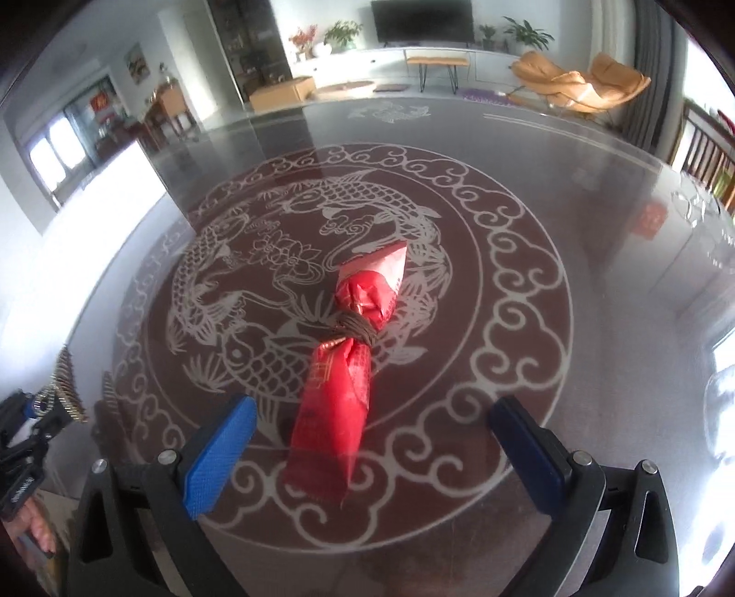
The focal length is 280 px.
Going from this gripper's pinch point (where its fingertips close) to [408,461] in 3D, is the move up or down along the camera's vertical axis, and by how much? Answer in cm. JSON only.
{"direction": "down", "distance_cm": 2.5}

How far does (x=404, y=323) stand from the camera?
143 millimetres

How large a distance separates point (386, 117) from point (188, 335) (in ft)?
1.098

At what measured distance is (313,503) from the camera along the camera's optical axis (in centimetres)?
10.3

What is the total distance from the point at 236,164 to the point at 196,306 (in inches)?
9.02

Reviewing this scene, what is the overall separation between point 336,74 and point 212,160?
107.01 inches

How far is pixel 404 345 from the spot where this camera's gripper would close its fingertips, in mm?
27

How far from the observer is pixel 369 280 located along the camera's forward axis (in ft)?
0.414

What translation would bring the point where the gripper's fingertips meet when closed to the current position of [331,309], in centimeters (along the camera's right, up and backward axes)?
(-2.3, 4.0, -2.5)

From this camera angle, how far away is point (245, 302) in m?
0.167

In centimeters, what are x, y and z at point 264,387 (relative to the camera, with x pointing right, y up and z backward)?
(-5.5, -3.7, -13.5)

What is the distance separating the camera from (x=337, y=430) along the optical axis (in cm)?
9.4

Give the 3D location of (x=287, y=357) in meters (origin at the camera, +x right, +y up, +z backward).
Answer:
(-0.044, -0.022, -0.143)

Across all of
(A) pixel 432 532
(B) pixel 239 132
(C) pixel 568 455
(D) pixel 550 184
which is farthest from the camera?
(B) pixel 239 132

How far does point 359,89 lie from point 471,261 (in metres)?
2.544

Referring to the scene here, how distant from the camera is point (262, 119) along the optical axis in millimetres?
401

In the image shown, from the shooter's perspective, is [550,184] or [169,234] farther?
[169,234]

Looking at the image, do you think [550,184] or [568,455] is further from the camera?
[550,184]

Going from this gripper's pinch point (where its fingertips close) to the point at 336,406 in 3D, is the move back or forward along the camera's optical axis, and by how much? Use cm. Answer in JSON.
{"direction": "back", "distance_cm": 3.2}

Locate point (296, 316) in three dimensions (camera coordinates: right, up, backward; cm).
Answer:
(-4.2, -0.1, -15.5)

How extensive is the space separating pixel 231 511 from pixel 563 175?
353mm

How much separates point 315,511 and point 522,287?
0.509 feet

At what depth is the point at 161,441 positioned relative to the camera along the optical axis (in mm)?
124

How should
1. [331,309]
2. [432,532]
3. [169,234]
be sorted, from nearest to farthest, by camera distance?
[432,532] → [331,309] → [169,234]

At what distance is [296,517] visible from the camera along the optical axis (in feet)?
0.327

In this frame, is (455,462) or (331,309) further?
(331,309)

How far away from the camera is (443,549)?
0.085m
